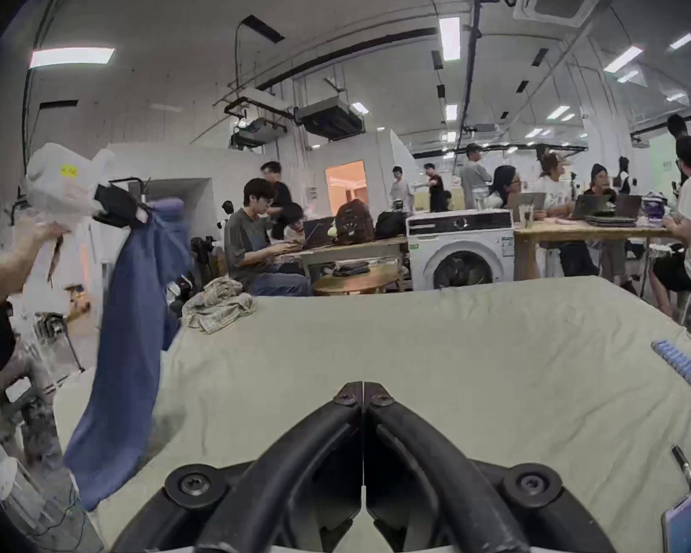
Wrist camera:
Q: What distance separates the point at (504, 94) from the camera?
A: Approximately 5.15 m.
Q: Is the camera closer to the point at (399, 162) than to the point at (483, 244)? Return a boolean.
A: False
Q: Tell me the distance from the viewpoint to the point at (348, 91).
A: Approximately 5.99 m.
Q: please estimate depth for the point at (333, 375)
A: Approximately 0.51 m.
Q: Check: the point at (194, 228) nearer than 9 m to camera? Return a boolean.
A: True
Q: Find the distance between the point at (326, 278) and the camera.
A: Approximately 2.13 m.
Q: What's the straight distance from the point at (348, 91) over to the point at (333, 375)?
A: Approximately 7.99 m.
